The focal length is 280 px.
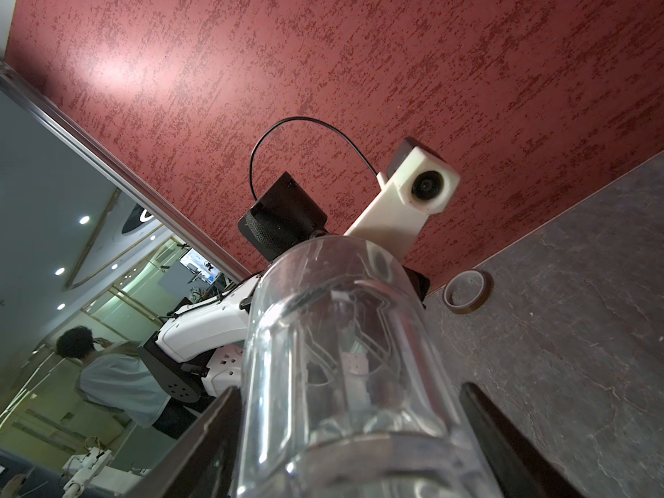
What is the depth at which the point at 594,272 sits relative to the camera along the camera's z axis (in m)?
0.380

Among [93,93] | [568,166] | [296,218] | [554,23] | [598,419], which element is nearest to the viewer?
[296,218]

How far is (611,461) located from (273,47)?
68.7cm

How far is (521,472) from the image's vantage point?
60 mm

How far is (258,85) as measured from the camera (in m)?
0.528

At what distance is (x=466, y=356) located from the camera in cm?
45.4

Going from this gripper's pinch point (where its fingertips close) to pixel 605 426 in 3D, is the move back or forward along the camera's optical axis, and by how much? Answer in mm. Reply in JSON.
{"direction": "forward", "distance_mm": 185}

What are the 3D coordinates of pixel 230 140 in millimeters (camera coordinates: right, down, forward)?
(-210, -214, 592)

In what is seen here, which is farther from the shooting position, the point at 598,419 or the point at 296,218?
the point at 598,419

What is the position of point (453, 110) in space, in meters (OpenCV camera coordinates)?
(0.221, -0.235, 0.490)

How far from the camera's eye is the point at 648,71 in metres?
0.416

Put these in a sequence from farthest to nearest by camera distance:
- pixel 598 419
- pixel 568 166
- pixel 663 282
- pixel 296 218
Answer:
pixel 568 166 → pixel 663 282 → pixel 598 419 → pixel 296 218

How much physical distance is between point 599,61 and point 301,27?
0.490 meters

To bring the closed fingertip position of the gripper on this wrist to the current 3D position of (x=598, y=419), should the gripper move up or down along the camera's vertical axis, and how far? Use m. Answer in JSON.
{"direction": "down", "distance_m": 0.121}

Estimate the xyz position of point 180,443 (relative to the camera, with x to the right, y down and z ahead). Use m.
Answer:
(-0.038, 0.046, 0.074)

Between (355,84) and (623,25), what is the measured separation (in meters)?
0.417

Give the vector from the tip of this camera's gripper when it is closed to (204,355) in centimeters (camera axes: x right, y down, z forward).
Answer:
(-18.5, 9.4, 32.0)

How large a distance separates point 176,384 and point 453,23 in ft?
2.162

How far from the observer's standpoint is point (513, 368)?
0.385 meters

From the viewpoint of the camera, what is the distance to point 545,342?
375 millimetres

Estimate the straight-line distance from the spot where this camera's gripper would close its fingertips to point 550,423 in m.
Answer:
0.362

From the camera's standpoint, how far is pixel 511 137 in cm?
49.6

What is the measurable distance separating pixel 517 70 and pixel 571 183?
235mm

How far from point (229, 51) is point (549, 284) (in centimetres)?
65.8

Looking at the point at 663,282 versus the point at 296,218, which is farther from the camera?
the point at 663,282

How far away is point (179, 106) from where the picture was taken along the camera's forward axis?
575 millimetres

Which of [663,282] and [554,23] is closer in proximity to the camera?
[663,282]
